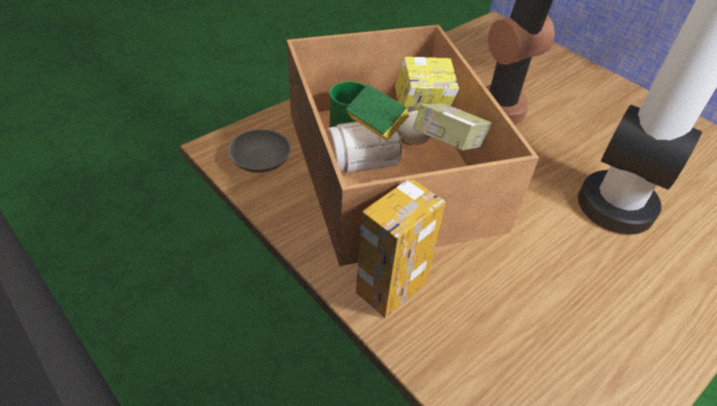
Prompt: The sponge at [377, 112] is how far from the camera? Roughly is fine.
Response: 92 cm

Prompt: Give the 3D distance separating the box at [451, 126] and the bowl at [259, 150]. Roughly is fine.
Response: 39 cm

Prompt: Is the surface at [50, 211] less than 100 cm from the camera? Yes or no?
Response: no

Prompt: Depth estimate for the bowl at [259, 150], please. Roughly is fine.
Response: 104 cm

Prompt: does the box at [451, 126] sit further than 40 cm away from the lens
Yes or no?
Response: yes

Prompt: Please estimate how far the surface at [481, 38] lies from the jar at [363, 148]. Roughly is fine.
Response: 62 cm

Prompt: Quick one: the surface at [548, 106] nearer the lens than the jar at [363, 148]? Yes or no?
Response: no

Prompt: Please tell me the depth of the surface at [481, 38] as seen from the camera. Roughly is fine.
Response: 139 cm

